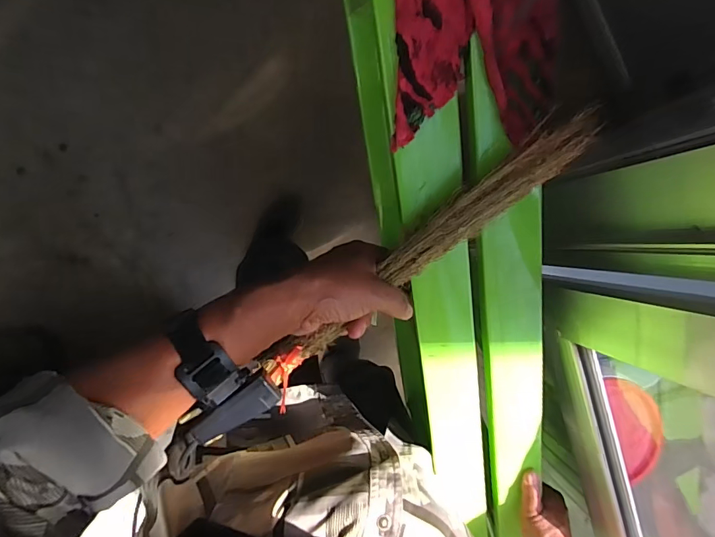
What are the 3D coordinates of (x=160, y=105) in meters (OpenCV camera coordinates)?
(-0.558, -0.466, 1.344)

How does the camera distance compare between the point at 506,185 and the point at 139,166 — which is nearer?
the point at 506,185

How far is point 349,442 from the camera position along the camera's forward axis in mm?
474

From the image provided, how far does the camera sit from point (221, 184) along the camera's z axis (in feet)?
4.489

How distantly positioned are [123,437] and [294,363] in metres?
0.181

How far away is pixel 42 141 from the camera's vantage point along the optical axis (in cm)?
137.5

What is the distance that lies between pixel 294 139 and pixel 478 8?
1.067m

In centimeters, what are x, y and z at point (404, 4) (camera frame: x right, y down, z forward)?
(3.7, -19.9, 33.9)

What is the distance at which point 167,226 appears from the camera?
1.394 metres

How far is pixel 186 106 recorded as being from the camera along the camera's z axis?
4.399 feet

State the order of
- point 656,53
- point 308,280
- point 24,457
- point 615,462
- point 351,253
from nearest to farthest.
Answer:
point 24,457
point 308,280
point 351,253
point 615,462
point 656,53

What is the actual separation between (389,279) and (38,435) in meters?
0.267

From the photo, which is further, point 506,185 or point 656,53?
point 656,53

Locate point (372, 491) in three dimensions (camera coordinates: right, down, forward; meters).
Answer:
(0.015, 0.193, 0.395)

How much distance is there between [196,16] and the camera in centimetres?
128.6

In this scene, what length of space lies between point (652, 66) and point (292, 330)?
4.611 feet

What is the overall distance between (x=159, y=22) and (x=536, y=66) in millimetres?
1246

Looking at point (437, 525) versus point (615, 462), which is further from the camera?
point (615, 462)

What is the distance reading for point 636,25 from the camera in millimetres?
1275

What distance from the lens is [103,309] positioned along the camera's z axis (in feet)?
4.545

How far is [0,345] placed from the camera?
45.96 inches

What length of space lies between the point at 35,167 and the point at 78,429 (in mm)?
1406

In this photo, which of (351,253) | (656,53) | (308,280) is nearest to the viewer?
(308,280)
